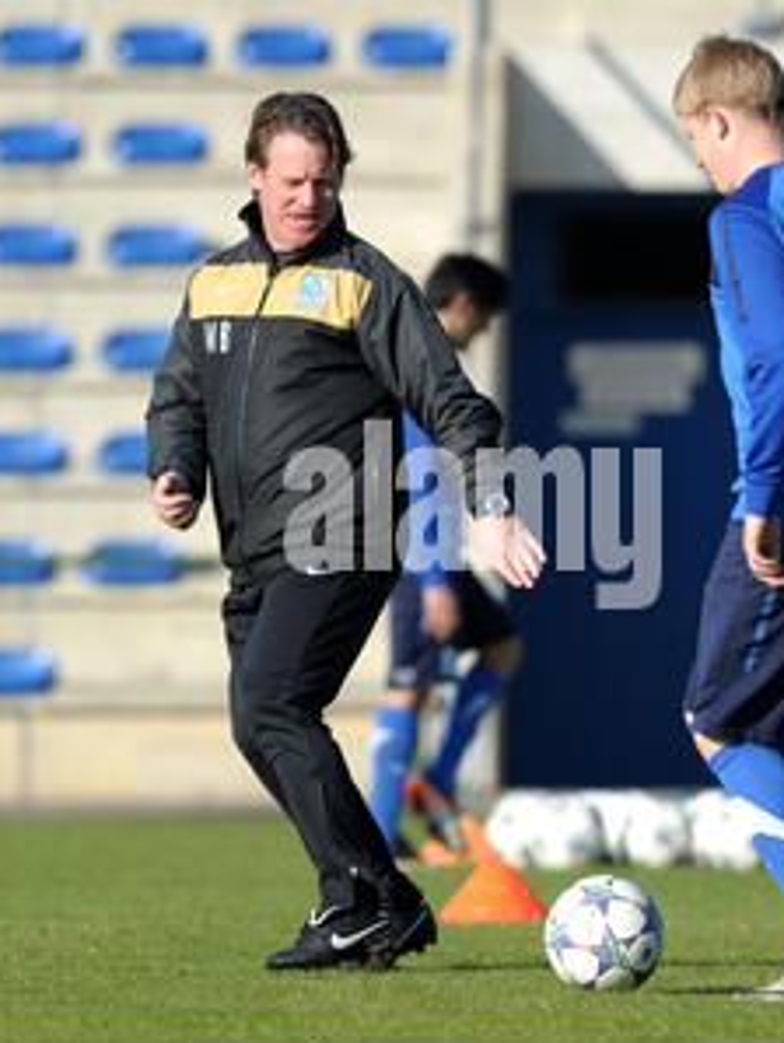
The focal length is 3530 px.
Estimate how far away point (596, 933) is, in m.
8.13
